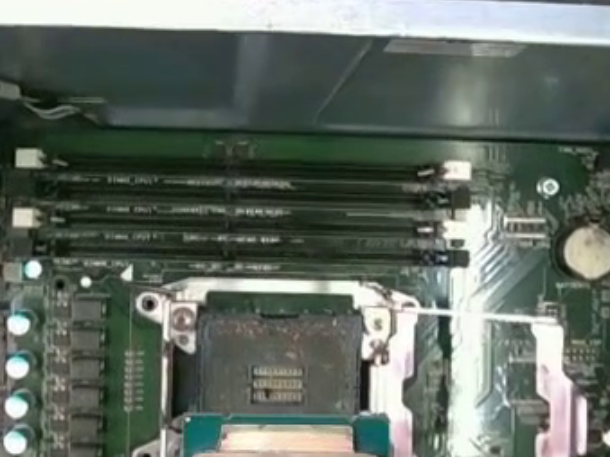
Depth of the bare socket near column 278, row 367 from the viewer (cm)? -> Roughly 25.7 cm.
Depth of point column 146, row 346 from the viewer (cm)? -> Roughly 25.3 cm.
Depth of point column 560, row 123 from the viewer (cm)? -> Roughly 24.2 cm.
Depth of point column 502, row 125 from the viewer (cm)? -> Roughly 24.8 cm.
Depth of point column 144, row 315 from the viewer (cm)? -> Roughly 25.2 cm.
